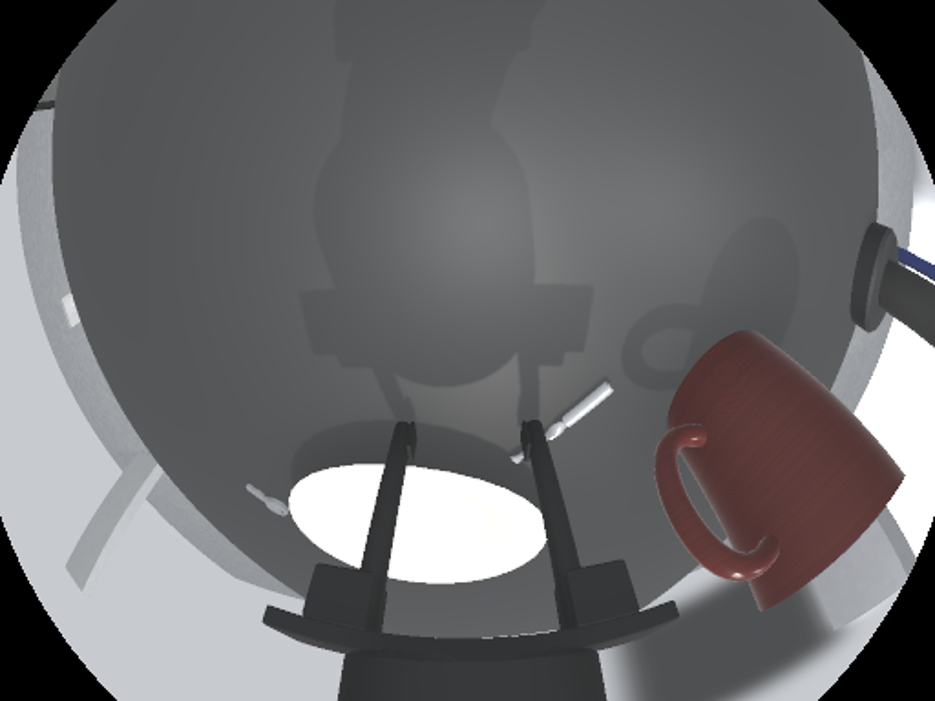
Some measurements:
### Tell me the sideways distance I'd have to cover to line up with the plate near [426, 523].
0.026 m left

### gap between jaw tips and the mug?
0.123 m

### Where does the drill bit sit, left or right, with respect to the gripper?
right

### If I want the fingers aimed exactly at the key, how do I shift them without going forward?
0.142 m left and 0.085 m down

